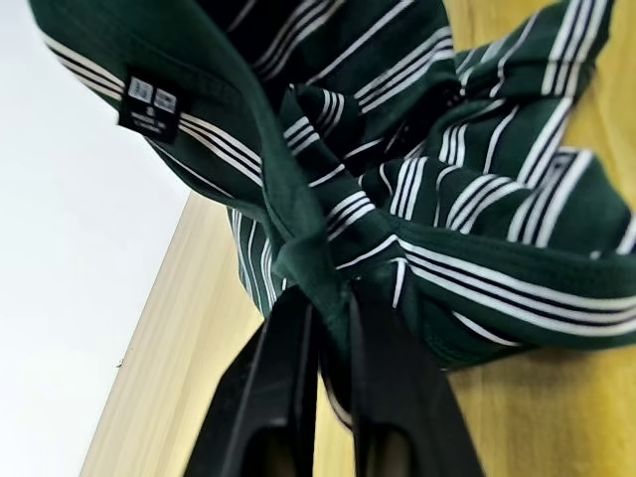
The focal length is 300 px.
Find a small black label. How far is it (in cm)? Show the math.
Position in the image: (151, 106)
Opposite edges: (122, 97), (180, 115)
Size in the image = √((180 - 122)² + (115 - 97)²) = 61 px
Actual size ≈ 2.0 cm
Depth = focal length × actual size / size in the image = 300 × 2.0 / 61 = 9.8 cm
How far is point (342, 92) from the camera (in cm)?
12.6
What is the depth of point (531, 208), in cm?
9.3
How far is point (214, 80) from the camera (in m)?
0.088
